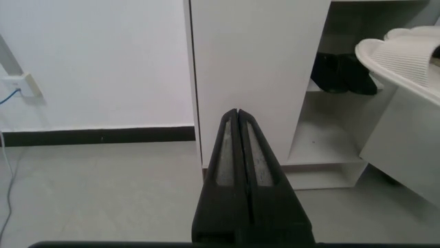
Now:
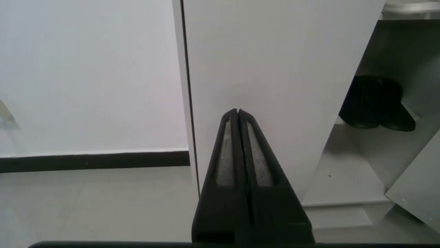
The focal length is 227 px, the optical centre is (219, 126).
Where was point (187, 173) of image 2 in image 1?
[192, 148]
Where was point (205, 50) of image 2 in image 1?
[206, 22]
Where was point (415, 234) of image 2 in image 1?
[387, 193]
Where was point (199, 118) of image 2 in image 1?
[202, 77]
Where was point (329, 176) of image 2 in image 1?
[312, 142]
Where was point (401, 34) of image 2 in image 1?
[369, 18]
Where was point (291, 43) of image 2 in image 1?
[268, 16]
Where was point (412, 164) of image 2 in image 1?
[377, 124]
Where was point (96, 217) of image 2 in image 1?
[112, 180]
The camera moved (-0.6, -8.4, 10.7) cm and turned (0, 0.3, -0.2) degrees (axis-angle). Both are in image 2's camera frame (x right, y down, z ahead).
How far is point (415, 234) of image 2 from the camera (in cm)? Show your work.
Match in image 1: (387, 193)
Lens distortion: small
Corrected for the turn = (387, 193) rotated by (0, -0.3, 0.2) degrees = (385, 193)
Shift in y = 193 − 234 = -41 px
Pixels from centre = 193 − 126 = 67 px
Depth = (focal length × move down − pixels from centre × move ahead) / shift = (227 × (-8.4) − 67 × 10.7) / (-41) = (-1906.8 − 716.9) / (-41) = -2623.7 / (-41) = 64.0 cm
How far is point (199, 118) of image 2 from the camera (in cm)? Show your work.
Match in image 1: (202, 77)
Lens distortion: small
Corrected for the turn = (202, 77) rotated by (0, -0.3, 0.2) degrees = (201, 77)
Shift in y = 77 − 118 = -41 px
Pixels from centre = 77 − 126 = -49 px
Depth = (focal length × move down − pixels from centre × move ahead) / shift = (227 × (-8.4) − (-49) × 10.7) / (-41) = (-1906.8 − (-524.3)) / (-41) = -1382.5 / (-41) = 33.7 cm
